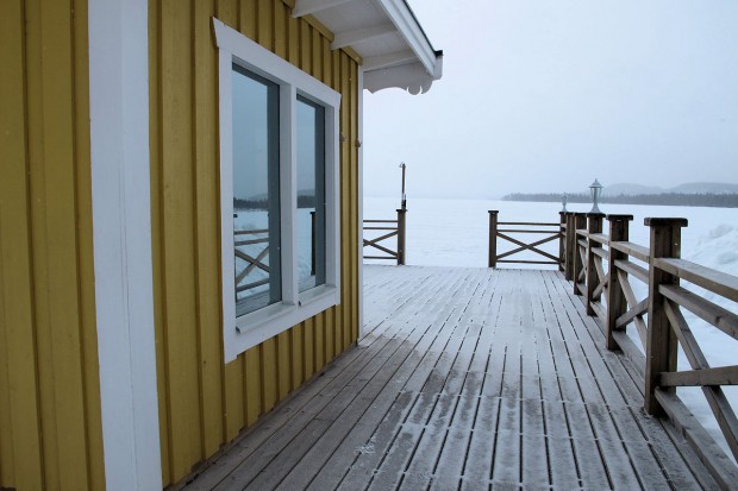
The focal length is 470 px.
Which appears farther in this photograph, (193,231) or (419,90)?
(419,90)

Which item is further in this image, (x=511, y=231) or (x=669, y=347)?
(x=511, y=231)

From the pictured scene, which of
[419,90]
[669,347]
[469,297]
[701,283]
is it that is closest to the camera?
[701,283]

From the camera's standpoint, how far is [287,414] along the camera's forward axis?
2.55 meters

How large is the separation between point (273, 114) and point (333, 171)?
829mm

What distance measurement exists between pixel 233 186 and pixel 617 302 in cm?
318

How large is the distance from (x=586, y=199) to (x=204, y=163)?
743 centimetres

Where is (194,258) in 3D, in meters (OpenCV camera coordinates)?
(-0.71, 0.05, 1.92)

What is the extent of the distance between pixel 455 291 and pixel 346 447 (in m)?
4.57

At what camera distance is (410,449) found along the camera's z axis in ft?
7.07

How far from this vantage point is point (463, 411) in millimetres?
2605

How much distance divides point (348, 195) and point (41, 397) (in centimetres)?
243

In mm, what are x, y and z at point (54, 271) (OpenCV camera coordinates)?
(-1056, 88, 1583)

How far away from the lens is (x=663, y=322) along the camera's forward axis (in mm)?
2539

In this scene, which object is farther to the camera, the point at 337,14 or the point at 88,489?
the point at 337,14

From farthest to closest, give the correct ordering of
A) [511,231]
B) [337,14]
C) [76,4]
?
1. [511,231]
2. [337,14]
3. [76,4]

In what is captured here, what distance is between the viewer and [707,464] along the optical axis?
6.29 feet

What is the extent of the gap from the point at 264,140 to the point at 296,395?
1.49 meters

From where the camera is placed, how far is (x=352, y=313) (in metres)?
3.85

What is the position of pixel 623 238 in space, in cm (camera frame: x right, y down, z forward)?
(207, -6, 385)

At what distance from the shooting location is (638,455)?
2105mm

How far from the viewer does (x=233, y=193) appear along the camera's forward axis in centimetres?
231

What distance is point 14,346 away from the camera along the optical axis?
1.66 meters
